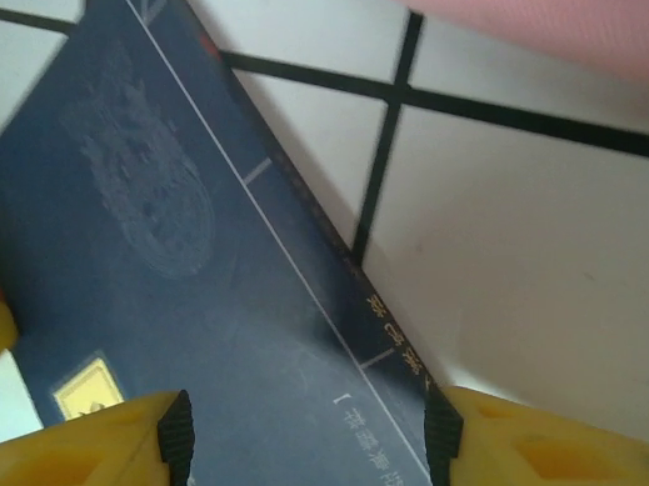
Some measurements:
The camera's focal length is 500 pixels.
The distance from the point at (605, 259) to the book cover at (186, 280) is 9.6 centimetres.
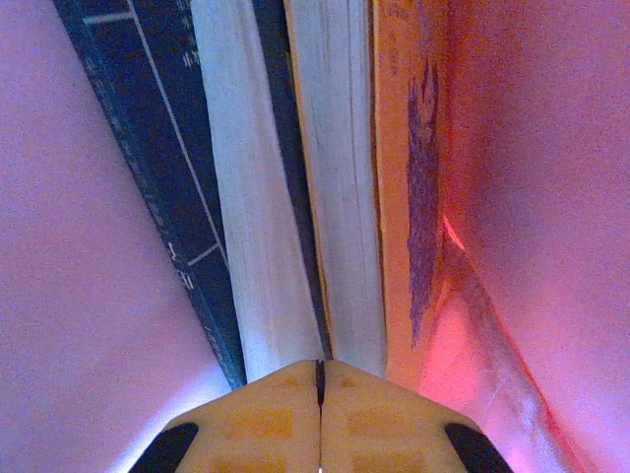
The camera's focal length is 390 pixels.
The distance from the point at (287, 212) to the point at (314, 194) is 0.7 centimetres.
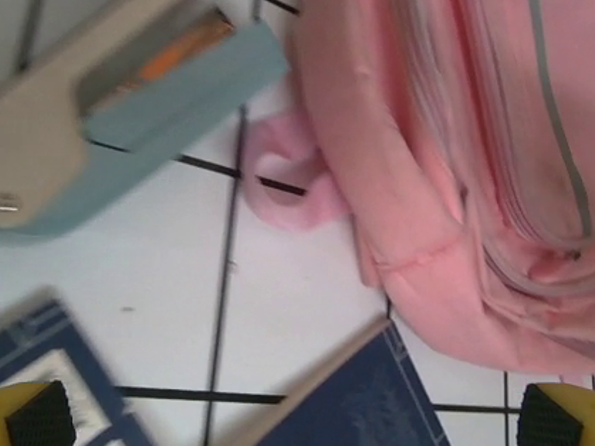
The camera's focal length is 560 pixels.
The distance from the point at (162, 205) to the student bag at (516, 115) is 19.0 centimetres.
